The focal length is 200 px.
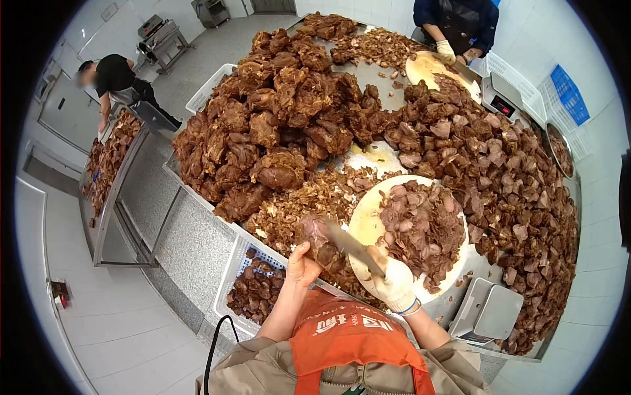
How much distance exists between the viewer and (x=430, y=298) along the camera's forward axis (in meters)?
0.549

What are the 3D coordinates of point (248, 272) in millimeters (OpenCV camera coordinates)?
(-482, 448, 1137)

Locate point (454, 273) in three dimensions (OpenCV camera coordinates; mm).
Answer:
(437, 249, 560)

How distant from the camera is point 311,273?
0.410m

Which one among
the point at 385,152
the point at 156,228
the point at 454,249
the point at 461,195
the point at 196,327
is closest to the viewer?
the point at 454,249

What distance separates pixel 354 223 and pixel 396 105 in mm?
549

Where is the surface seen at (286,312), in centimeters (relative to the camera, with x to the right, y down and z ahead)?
(-8.3, 23.7, 37.7)

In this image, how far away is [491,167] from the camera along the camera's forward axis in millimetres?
558

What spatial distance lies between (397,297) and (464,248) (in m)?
0.420

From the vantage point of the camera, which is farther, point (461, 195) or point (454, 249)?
point (461, 195)

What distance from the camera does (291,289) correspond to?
1.296 ft

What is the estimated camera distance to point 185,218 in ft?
5.322

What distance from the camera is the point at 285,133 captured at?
2.213ft

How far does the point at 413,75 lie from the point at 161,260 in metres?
2.526

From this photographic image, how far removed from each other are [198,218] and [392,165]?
1.709 meters

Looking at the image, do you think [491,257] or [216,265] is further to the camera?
[216,265]

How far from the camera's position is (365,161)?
2.359 feet

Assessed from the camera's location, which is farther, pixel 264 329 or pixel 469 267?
pixel 469 267

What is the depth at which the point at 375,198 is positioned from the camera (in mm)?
647

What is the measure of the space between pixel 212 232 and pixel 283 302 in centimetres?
144.1

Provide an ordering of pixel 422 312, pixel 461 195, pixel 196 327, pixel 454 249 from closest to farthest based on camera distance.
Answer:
pixel 422 312 → pixel 454 249 → pixel 461 195 → pixel 196 327

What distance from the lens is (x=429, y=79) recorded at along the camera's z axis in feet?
2.489

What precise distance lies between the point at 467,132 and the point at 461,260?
0.450 metres
